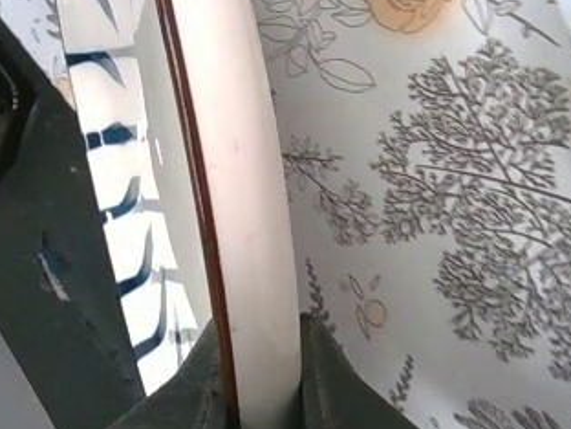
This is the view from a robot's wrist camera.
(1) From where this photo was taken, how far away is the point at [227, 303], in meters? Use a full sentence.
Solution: From where the picture was taken, the point at [227, 303] is about 0.095 m away.
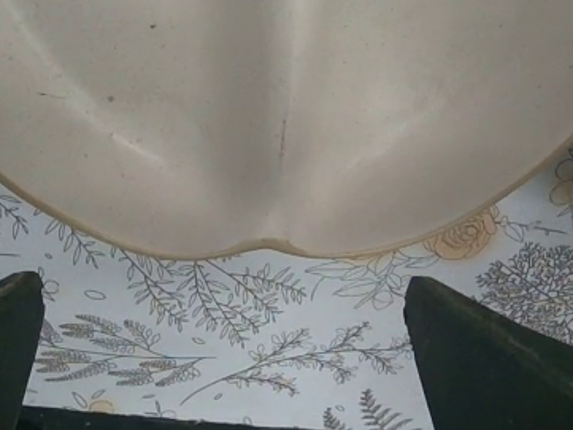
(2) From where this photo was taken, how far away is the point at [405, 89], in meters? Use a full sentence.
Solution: From where the picture was taken, the point at [405, 89] is about 0.201 m away.
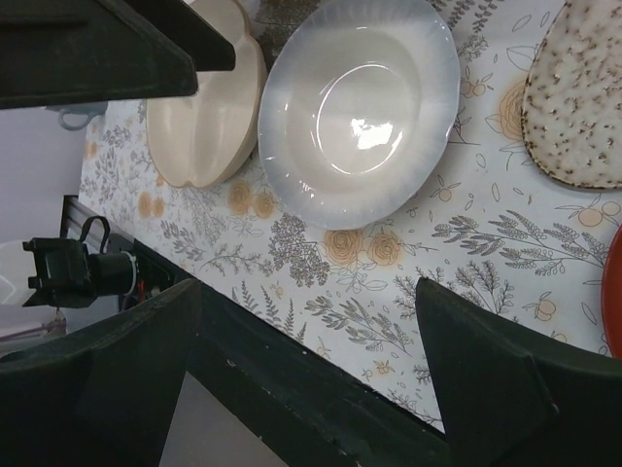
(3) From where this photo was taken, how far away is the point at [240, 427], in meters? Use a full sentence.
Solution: From where the picture was taken, the point at [240, 427] is about 0.426 m away.
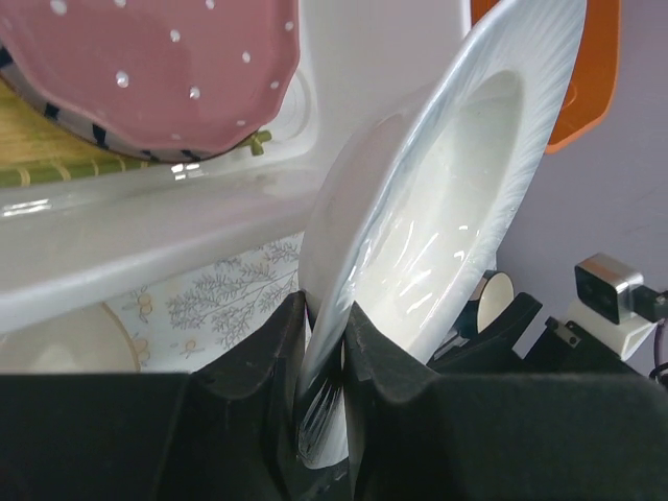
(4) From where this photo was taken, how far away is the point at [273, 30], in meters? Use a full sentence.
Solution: From where the picture was taken, the point at [273, 30] is about 0.292 m away.
